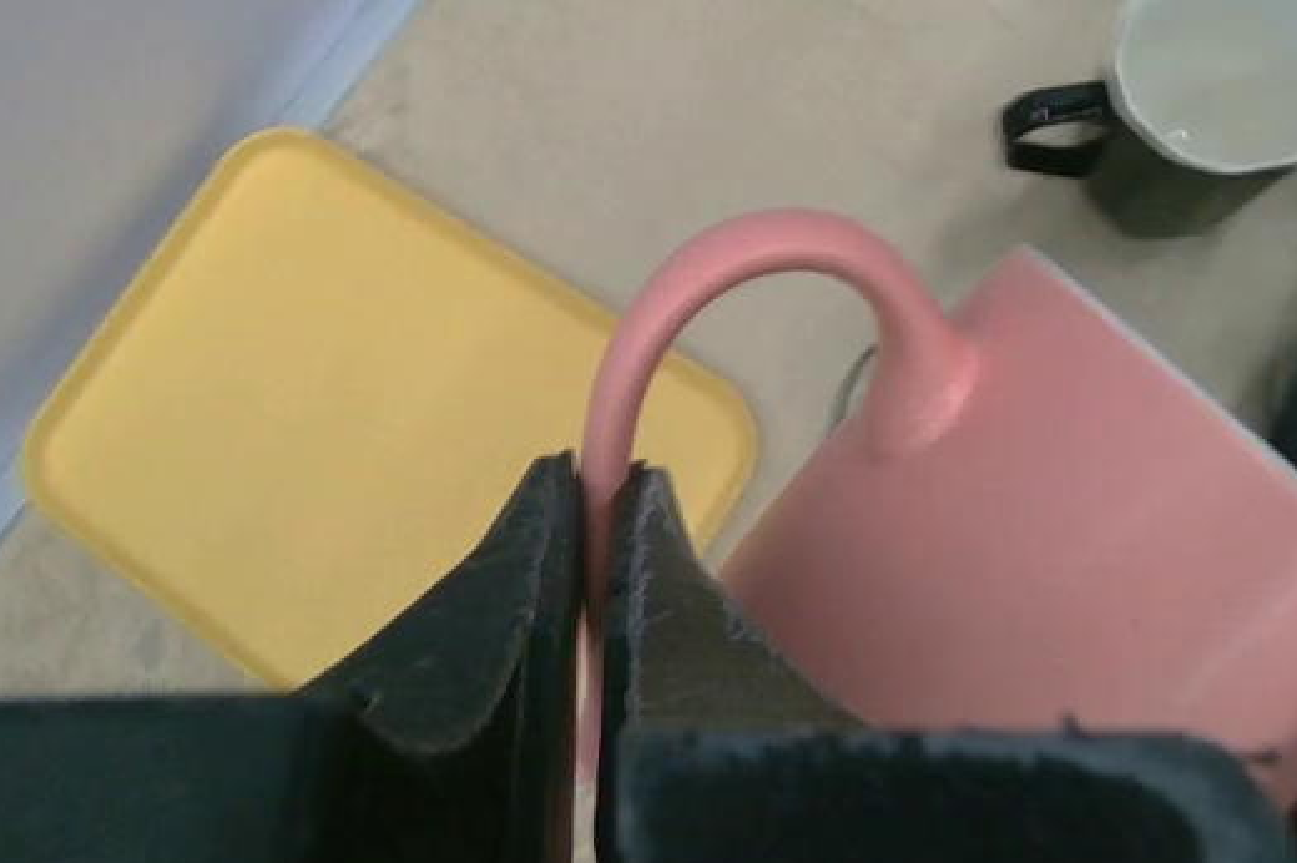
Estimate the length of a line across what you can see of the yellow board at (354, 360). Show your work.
True size ≈ 22.2 cm
Edges: (175, 608), (456, 220)
Apparent size = √((456 − 175)² + (608 − 220)²) = 479 px
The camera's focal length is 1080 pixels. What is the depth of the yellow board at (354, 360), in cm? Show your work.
Distance from the camera = focal length × true size ÷ apparent size = 1080 × 22.2 ÷ 479 = 50.1 cm
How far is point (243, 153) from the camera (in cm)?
53.8
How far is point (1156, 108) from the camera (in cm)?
38.0
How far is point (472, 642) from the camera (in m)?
0.085
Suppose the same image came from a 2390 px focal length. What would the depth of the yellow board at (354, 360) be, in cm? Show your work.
Distance from the camera = focal length × true size ÷ apparent size = 2390 × 22.2 ÷ 479 = 110.8 cm
